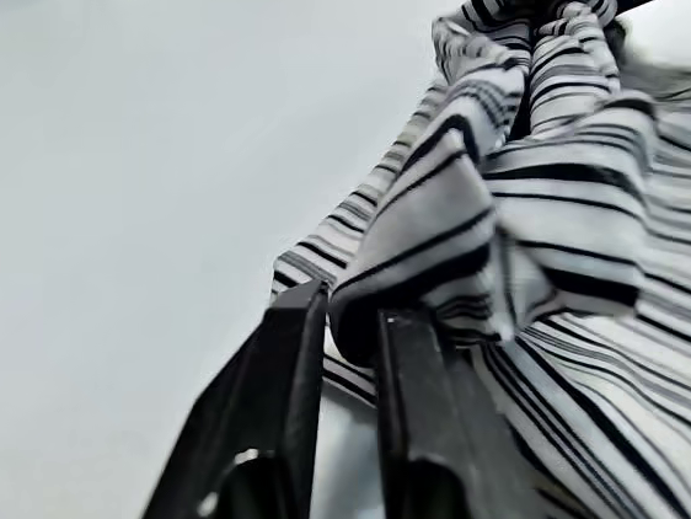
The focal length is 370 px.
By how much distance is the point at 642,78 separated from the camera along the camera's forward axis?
0.222 metres

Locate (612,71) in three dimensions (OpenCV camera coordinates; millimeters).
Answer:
(103, -72, 142)

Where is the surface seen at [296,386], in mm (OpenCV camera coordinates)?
(-8, 21, 61)

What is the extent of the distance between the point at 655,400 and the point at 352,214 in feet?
0.401

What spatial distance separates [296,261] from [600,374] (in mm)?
112

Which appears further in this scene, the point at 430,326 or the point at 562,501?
the point at 562,501

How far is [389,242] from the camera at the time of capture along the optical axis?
7.6 cm

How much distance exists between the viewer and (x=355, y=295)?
7.9cm

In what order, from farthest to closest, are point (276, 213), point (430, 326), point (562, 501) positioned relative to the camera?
point (276, 213) → point (562, 501) → point (430, 326)

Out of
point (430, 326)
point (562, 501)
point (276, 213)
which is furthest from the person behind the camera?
point (276, 213)

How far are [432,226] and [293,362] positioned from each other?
36mm

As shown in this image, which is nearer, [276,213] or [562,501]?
[562,501]

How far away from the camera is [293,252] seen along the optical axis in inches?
6.30

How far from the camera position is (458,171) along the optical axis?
0.225ft

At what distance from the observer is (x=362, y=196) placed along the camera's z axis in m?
0.171

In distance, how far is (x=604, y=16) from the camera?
0.175m

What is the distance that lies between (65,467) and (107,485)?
17 millimetres

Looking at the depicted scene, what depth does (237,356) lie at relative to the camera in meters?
0.067

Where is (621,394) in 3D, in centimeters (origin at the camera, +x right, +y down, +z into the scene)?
(8.1, 4.0, 10.5)

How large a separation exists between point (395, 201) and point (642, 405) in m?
0.098

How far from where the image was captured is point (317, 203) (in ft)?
0.618
